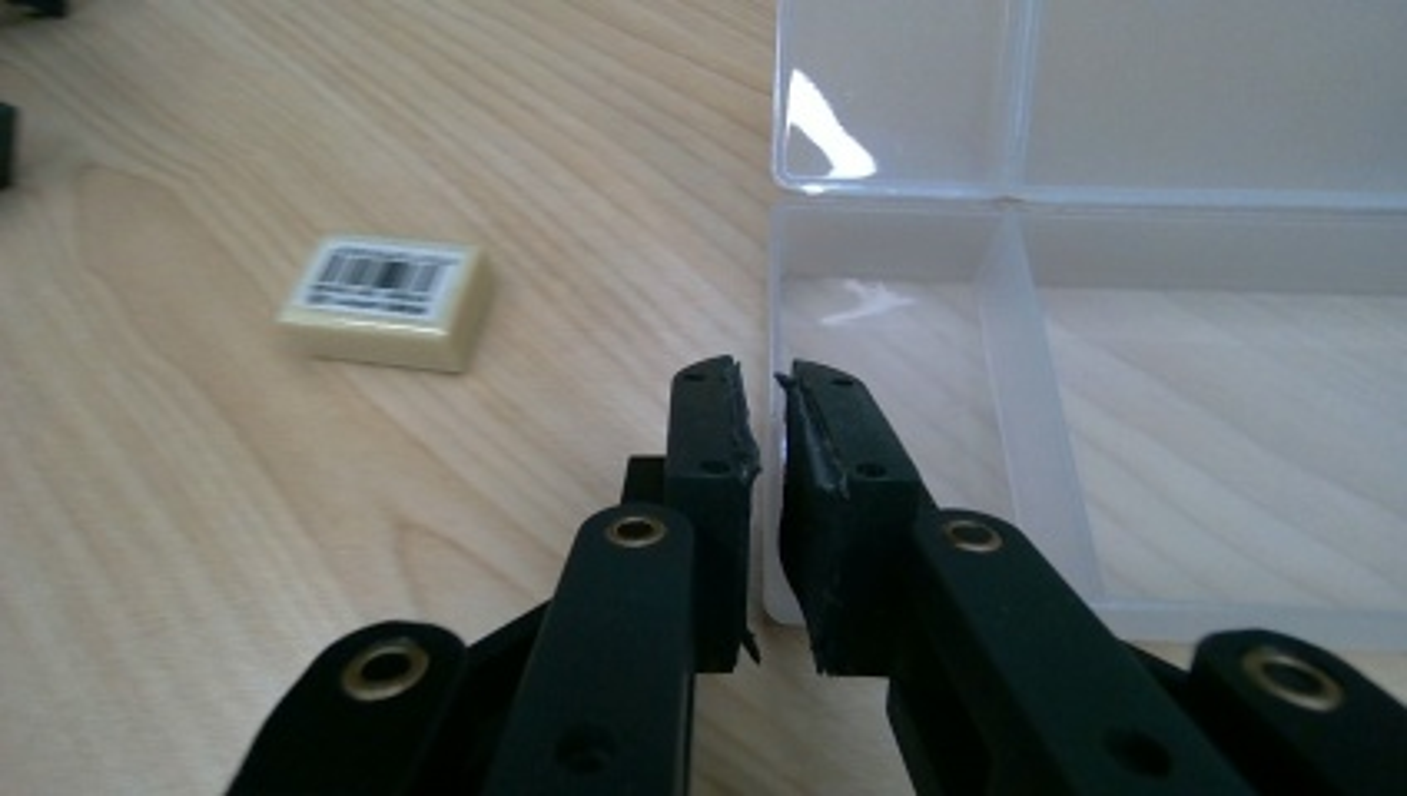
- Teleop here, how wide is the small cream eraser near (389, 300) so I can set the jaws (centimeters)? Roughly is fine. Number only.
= 2
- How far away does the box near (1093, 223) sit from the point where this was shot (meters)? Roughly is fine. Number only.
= 0.12
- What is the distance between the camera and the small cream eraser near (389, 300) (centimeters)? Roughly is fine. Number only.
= 13
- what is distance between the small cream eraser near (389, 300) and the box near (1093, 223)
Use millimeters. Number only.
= 123
